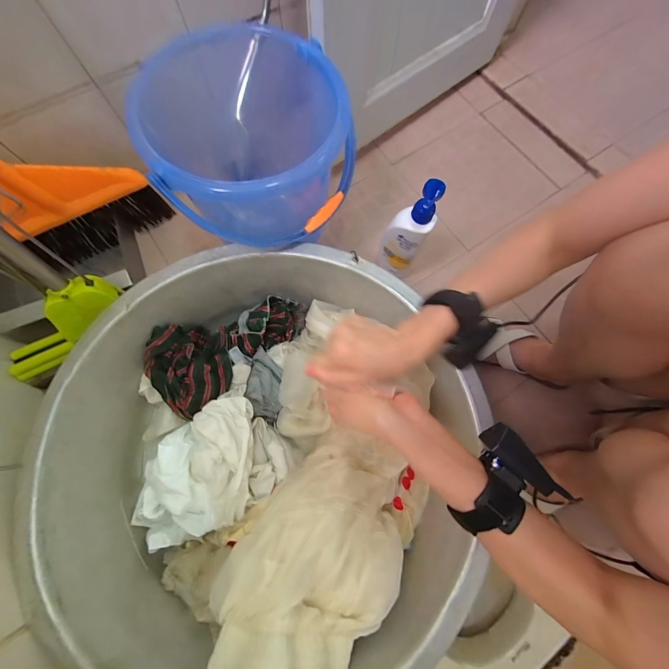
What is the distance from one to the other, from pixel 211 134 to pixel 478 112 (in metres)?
0.678

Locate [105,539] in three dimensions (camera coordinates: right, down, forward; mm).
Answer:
(-340, 303, 419)

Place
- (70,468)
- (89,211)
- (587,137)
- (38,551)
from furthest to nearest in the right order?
(587,137), (89,211), (70,468), (38,551)

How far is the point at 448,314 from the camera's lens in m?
0.308

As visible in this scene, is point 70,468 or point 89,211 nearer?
point 70,468

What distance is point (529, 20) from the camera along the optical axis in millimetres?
778

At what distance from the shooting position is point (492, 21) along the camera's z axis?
66.6 centimetres

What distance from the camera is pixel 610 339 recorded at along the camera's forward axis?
25.9 cm

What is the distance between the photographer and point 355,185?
68.7cm

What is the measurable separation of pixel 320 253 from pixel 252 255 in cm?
11.3

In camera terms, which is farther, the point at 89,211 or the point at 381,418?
the point at 89,211

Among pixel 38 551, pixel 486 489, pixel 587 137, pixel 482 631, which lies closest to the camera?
pixel 486 489

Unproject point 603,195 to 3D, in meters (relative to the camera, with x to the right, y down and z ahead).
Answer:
(0.244, -0.126, 0.257)

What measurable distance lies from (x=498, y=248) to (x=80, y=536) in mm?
664

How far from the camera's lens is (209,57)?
0.476 meters

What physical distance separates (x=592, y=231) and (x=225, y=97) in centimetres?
63.9

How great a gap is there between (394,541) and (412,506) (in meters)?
0.074

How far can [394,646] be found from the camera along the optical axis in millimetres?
356

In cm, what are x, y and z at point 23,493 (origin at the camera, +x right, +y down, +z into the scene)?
(-41.8, 21.4, 38.1)

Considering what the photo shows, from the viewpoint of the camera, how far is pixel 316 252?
48.0 centimetres

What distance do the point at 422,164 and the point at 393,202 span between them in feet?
0.448

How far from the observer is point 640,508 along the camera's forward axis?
207 mm
